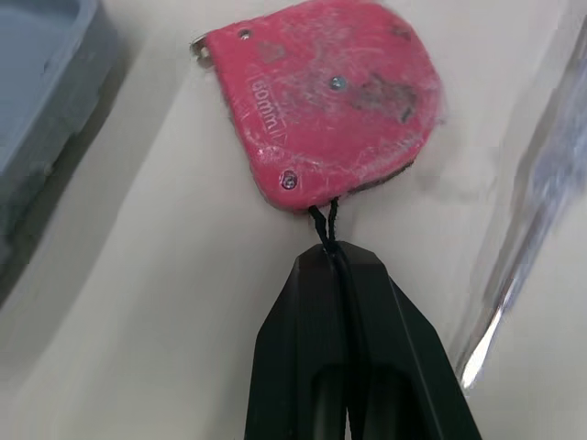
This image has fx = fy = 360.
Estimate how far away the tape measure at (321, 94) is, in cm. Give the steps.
True span ≈ 5.9 cm
Edges: (236, 135), (424, 46)
Span in the image = √((424 − 236)² + (135 − 46)²) = 208 px
Depth = focal length × true span / span in the image = 360 × 5.9 / 208 = 10.2 cm
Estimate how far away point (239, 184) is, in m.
0.11
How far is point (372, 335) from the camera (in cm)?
6.2
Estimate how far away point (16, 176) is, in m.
0.09
